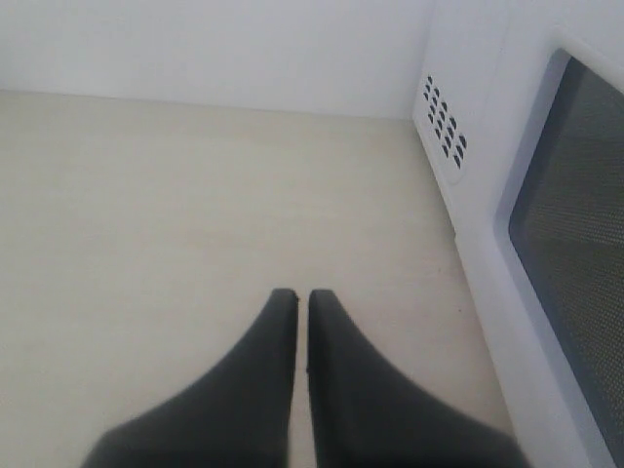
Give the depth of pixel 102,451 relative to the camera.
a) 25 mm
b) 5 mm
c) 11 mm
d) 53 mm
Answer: d
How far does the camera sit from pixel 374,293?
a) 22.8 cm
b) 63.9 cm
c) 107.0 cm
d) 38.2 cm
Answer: d
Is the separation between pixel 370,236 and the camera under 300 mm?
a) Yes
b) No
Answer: b
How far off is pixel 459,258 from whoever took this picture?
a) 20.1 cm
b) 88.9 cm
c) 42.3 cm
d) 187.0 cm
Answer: c
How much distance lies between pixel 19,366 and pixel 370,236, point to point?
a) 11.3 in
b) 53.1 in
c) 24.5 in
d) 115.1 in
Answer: a
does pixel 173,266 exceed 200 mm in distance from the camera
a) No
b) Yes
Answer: b
